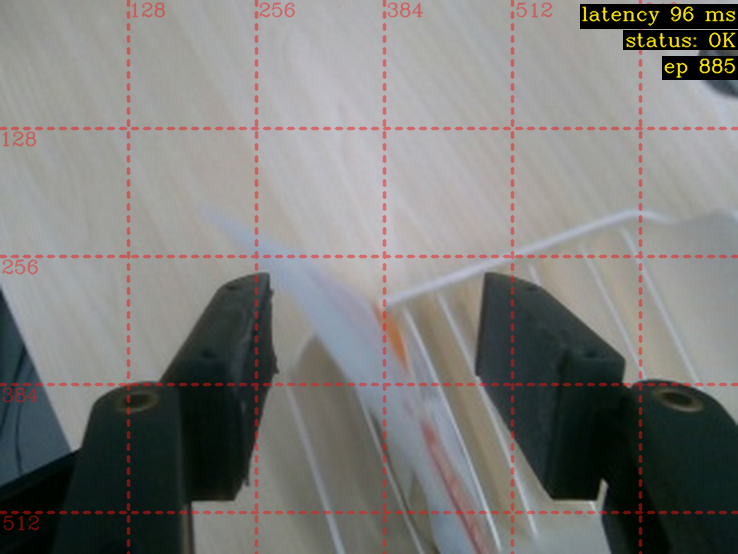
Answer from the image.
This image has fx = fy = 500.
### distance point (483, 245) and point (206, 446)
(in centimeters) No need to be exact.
29 cm

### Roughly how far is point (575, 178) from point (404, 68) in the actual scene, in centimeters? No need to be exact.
14 cm

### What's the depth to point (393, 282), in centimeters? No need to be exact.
33 cm

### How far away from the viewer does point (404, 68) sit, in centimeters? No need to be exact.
36 cm

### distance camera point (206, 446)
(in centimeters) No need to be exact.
7 cm

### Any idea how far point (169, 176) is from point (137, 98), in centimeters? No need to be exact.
6 cm

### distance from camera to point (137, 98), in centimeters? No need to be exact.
34 cm

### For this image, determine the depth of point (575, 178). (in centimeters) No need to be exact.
35 cm

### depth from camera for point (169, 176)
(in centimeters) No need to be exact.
33 cm

